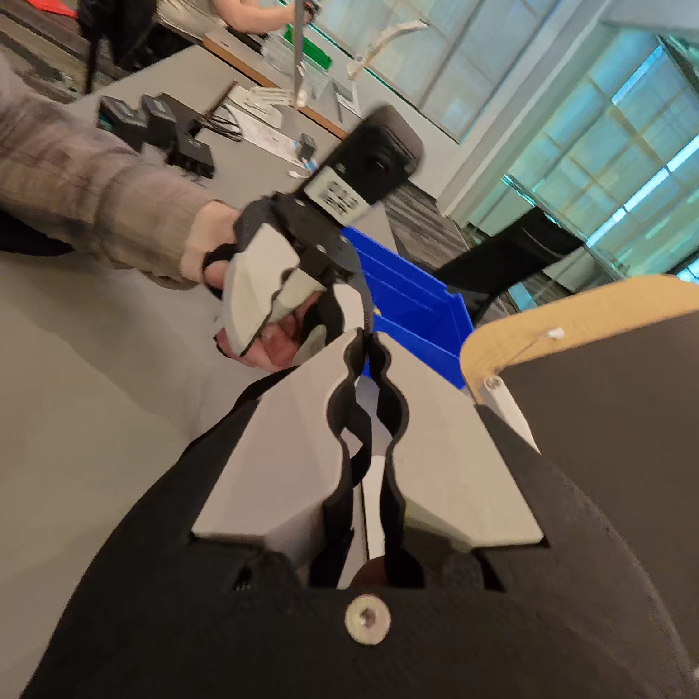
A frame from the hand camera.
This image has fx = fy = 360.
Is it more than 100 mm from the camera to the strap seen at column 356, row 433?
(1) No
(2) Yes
2
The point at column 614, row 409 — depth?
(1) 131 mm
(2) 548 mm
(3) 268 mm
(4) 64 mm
3
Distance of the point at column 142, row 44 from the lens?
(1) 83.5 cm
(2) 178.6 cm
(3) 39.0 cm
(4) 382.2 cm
2
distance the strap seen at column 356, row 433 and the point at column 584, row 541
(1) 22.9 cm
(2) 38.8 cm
1
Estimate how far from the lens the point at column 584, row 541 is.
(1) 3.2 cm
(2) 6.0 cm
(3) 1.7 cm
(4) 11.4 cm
2
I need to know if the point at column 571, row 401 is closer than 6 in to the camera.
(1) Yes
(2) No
2
